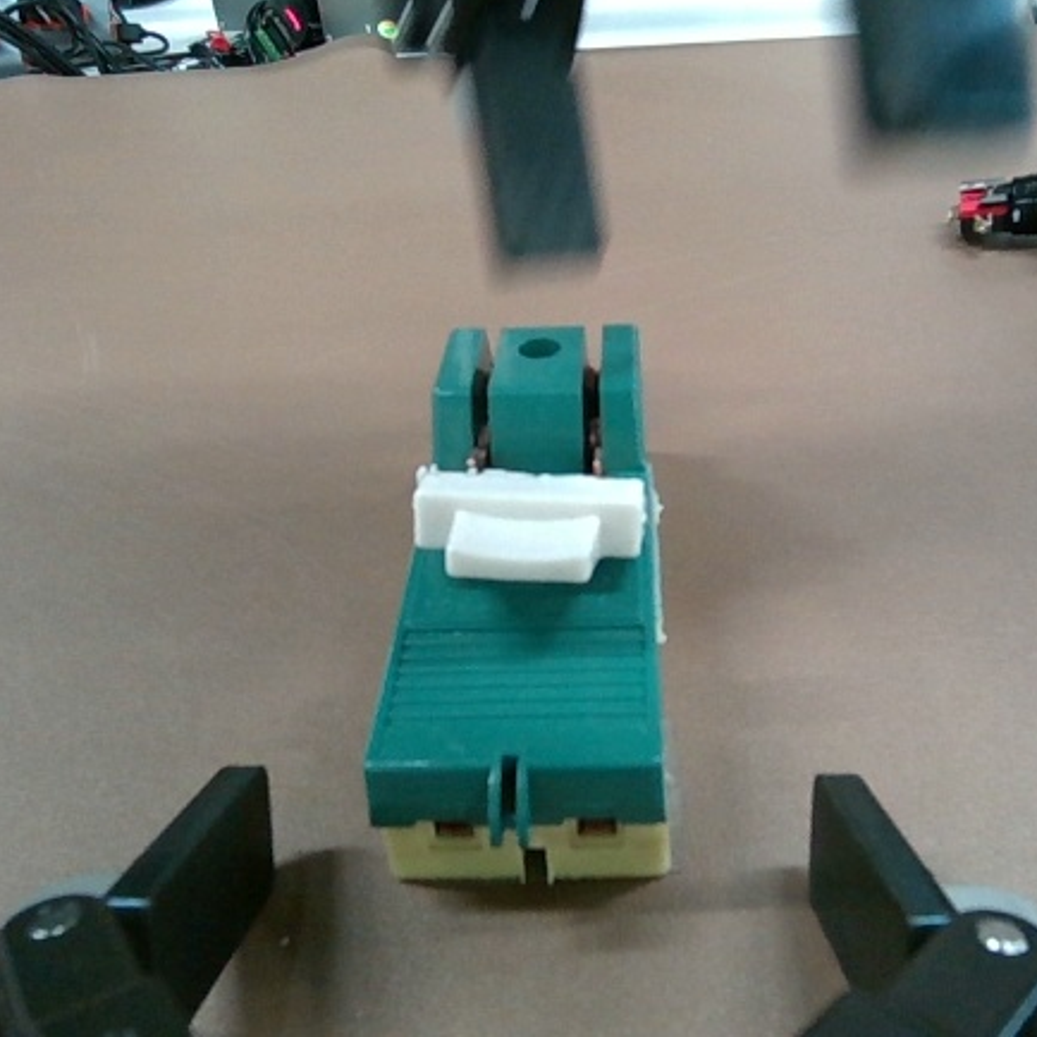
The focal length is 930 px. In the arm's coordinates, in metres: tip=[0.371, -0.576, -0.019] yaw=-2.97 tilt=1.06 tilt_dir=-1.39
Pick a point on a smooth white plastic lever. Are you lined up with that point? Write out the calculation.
Smooth white plastic lever: pixel (531, 524)
Going straight down, the gripper lands at: (541, 824)
Offset right in the picture ≈ 0.000 m
Offset up in the picture ≈ 0.026 m
Picture right, in the arm's axes = (cos(yaw), sin(yaw)) = (cos(-2.97), sin(-2.97)) = (-0.985, -0.171)
Picture up, in the arm's axes = (-sin(yaw), cos(yaw)) = (0.171, -0.985)
Move = offset right × picture right + offset up × picture up = 0.000 × (-0.985, -0.171) + 0.026 × (0.171, -0.985) = (0.004, -0.026) m
Target = tip + move = (0.371, -0.576) + (0.004, -0.026) = (0.375, -0.602) m
Distance to move = √(0.004² + (-0.026)²) = 0.026 m
Lined up (within 0.02 m)? 0.026 ≥ 0.02, so no
